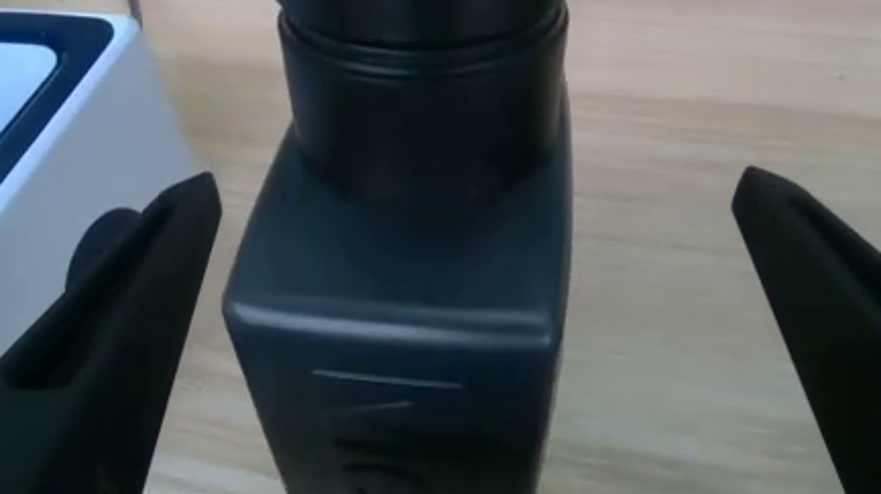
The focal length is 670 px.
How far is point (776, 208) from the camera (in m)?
0.110
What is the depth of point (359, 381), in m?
0.066
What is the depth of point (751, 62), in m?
0.293
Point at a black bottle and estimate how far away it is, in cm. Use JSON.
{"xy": [397, 293], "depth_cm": 6.2}
